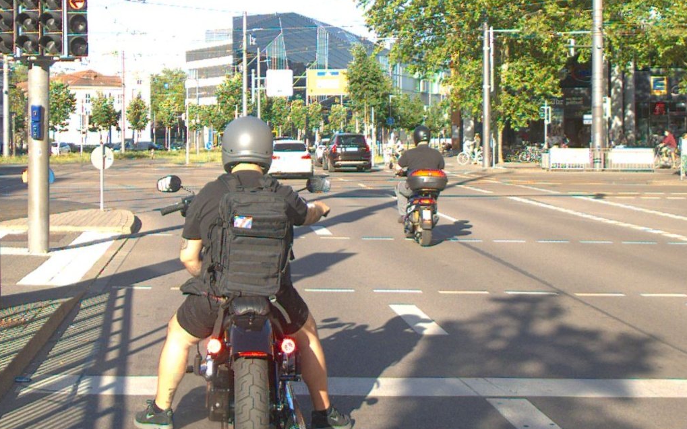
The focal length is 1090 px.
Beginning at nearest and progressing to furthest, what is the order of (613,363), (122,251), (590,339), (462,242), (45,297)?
(613,363)
(590,339)
(45,297)
(122,251)
(462,242)

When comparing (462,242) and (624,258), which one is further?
(462,242)

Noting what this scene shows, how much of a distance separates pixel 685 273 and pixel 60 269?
735cm

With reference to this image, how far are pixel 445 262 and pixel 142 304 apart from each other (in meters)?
5.08

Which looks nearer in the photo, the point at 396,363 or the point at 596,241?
the point at 396,363

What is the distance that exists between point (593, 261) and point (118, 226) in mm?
7127

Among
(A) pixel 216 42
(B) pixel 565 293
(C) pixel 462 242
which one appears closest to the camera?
(B) pixel 565 293

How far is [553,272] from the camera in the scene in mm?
13254

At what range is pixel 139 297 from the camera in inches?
405

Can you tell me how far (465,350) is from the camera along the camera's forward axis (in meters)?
8.21

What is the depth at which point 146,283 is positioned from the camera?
37.2ft

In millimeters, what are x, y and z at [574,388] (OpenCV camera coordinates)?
(1429, 1028, 7043)

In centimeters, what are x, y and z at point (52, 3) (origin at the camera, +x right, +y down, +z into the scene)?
(-366, -253, 1333)

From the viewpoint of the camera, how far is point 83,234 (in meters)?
16.4

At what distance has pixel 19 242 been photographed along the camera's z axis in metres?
14.9

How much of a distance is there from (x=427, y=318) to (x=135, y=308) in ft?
8.40

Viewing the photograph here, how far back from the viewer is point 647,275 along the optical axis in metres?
13.1

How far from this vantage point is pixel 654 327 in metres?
9.47

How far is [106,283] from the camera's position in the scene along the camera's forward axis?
11.1m

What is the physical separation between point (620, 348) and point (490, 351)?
1.00 meters

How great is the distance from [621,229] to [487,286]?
846cm

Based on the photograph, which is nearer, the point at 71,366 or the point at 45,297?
the point at 71,366

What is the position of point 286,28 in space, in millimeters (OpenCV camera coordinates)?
(-2260, -7071, 43072)
